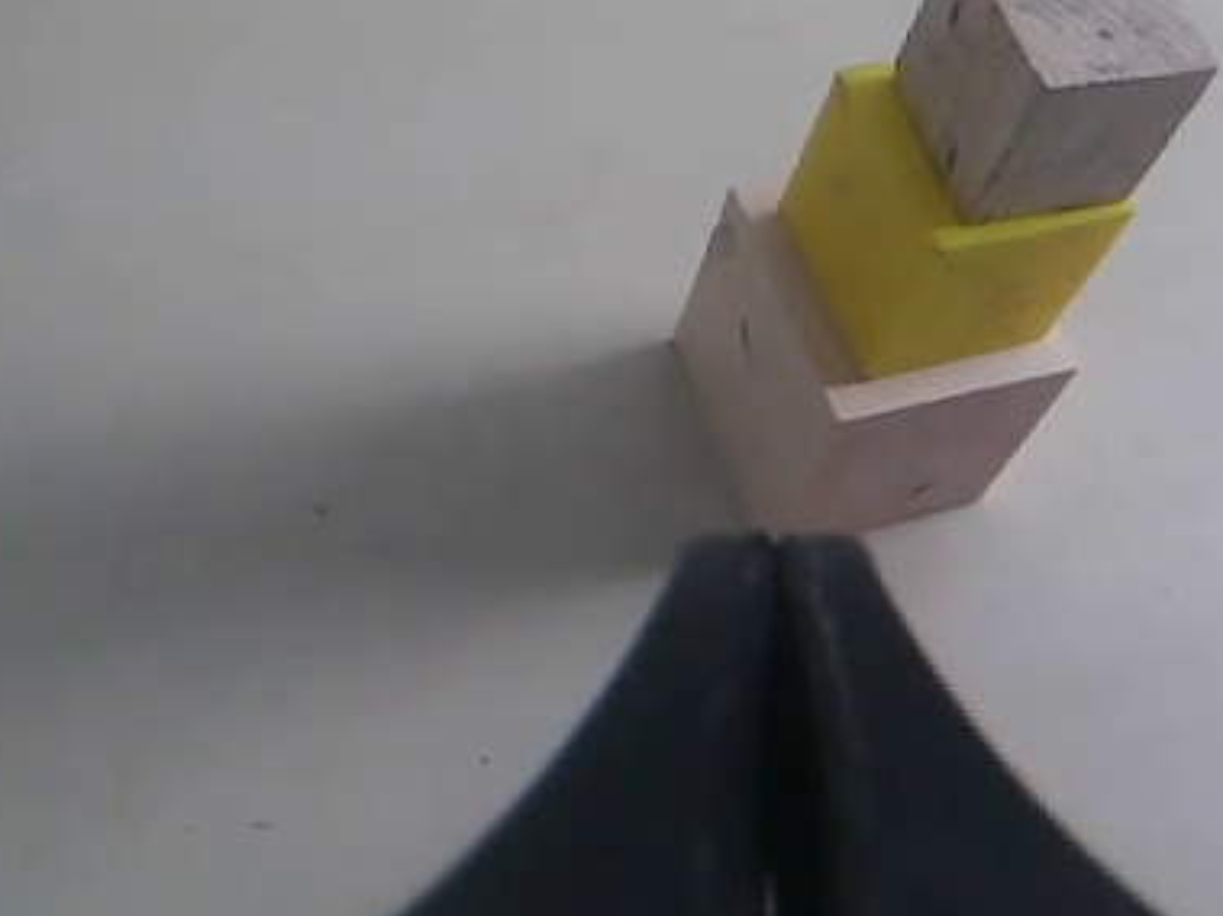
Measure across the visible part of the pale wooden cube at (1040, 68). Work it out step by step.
Physical size ≈ 7.3 cm
Opposite edges: (902, 88), (1206, 45)
Size in pixels = √((1206 − 902)² + (88 − 45)²) = 307 px
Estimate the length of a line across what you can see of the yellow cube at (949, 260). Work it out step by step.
Physical size ≈ 8.3 cm
Opposite edges: (793, 170), (1056, 322)
Size in pixels = √((1056 − 793)² + (322 − 170)²) = 304 px
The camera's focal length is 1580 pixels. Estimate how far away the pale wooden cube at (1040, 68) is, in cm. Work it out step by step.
Depth = focal length × physical size ÷ size in pixels = 1580 × 7.3 ÷ 307 = 37.6 cm
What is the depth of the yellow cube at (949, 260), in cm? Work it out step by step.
Depth = focal length × physical size ÷ size in pixels = 1580 × 8.3 ÷ 304 = 43.1 cm
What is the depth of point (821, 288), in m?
0.435
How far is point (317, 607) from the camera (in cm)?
42.8
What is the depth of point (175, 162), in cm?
50.6
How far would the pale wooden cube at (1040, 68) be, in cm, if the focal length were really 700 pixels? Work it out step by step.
Depth = focal length × physical size ÷ size in pixels = 700 × 7.3 ÷ 307 = 16.6 cm
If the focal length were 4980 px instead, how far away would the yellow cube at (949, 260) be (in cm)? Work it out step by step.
Depth = focal length × physical size ÷ size in pixels = 4980 × 8.3 ÷ 304 = 136.0 cm
